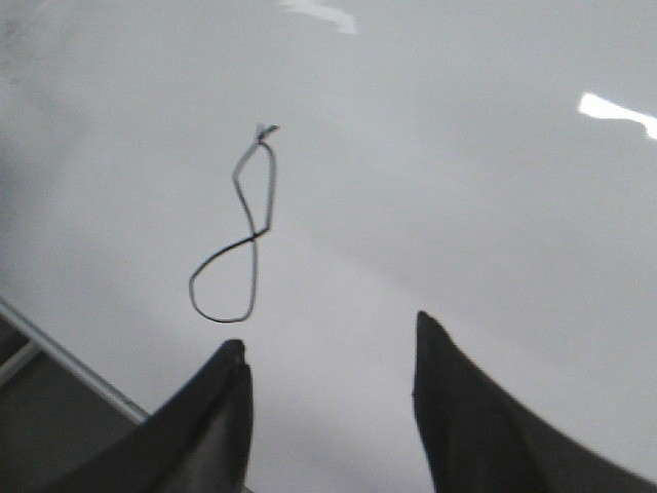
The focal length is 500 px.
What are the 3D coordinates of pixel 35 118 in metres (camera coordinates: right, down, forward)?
(-0.264, -0.106, 0.465)

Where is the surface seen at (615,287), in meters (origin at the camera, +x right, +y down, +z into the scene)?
(0.150, 0.027, 0.264)

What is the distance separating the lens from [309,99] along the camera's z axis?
337mm

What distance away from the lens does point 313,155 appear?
0.34 m

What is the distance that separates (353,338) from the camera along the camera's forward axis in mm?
344

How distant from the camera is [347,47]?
31.9cm

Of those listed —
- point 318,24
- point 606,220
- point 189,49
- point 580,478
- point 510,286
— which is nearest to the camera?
point 580,478

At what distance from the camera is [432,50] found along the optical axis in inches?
11.54

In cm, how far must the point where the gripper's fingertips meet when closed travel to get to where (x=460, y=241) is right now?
20.1

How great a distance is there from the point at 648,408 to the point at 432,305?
0.400ft

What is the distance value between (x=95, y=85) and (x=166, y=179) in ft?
0.34

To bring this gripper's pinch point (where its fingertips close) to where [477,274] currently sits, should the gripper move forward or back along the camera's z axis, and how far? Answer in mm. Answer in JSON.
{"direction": "forward", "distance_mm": 181}

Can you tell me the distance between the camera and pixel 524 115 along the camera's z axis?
0.900ft

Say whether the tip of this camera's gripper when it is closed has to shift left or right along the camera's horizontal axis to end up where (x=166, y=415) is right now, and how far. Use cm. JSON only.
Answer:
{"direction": "left", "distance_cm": 2.8}

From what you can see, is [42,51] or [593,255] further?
[42,51]

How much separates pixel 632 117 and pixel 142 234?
1.181ft

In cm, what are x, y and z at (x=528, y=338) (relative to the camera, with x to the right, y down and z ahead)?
(11.5, 5.9, 28.9)

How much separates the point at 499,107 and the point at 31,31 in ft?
1.34

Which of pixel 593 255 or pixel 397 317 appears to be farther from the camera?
pixel 397 317

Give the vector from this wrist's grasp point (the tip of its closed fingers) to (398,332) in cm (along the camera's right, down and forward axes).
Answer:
(4.5, 3.1, 21.1)

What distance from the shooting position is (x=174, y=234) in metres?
0.41

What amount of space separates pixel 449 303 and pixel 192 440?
0.25 meters

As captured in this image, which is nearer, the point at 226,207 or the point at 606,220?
the point at 606,220

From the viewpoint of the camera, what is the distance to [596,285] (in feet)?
0.88

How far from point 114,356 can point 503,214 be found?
1.213ft

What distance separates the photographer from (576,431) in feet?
0.93

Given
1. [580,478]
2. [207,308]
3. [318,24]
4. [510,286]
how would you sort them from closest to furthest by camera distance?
[580,478] → [510,286] → [318,24] → [207,308]
